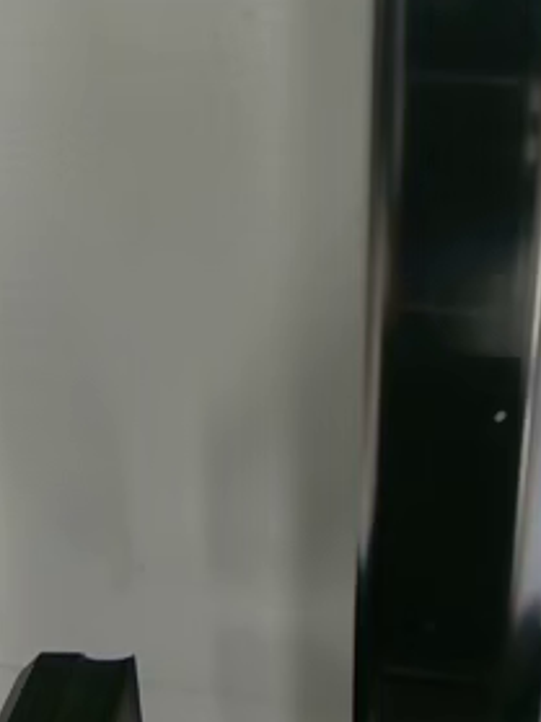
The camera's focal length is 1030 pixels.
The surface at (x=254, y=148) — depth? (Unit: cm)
9.5 centimetres
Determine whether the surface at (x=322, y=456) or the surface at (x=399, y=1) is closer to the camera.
the surface at (x=399, y=1)
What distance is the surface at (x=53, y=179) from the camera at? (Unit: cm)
10.1 centimetres
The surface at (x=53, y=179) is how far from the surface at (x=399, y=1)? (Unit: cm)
5.4 centimetres
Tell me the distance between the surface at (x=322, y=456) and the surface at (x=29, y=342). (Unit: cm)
3.3 centimetres
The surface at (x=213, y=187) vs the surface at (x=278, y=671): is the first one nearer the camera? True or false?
true
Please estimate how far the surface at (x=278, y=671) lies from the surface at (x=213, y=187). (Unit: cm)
5.9 centimetres
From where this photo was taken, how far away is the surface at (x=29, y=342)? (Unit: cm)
11.1 centimetres
